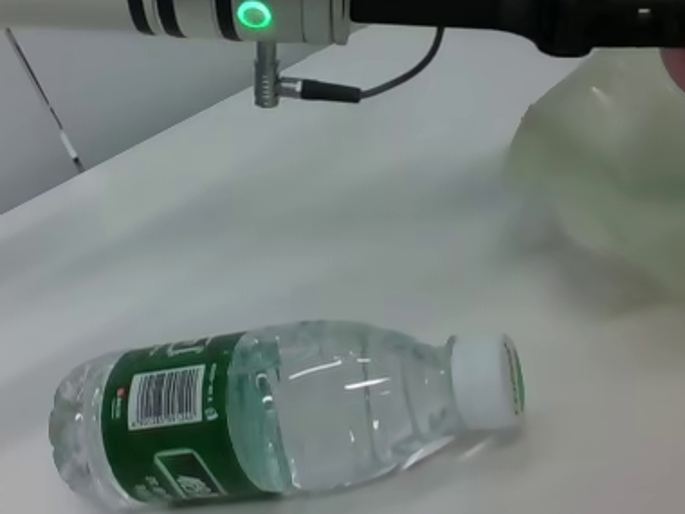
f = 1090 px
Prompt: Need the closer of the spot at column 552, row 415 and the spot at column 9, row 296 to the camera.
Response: the spot at column 552, row 415

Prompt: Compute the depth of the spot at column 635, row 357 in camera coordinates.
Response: 41.2 centimeters

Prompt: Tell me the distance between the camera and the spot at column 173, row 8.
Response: 40.6 centimeters

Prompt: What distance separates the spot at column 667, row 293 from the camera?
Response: 43.9 centimeters

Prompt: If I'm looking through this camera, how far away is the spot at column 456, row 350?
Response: 37.3 centimeters

